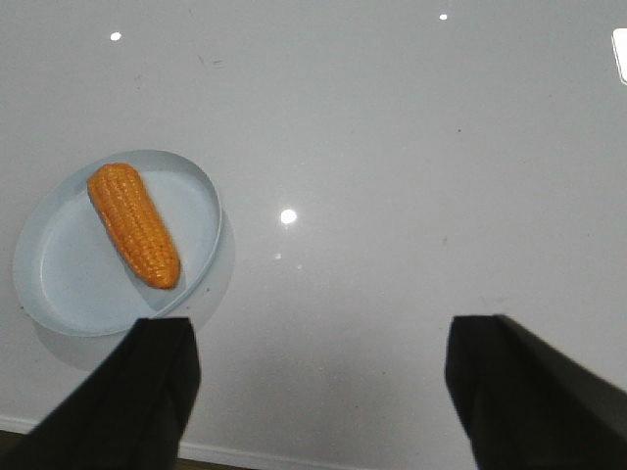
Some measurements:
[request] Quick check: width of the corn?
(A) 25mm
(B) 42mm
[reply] (B)
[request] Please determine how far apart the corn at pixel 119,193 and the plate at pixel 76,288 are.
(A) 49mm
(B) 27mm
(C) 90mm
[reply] (C)
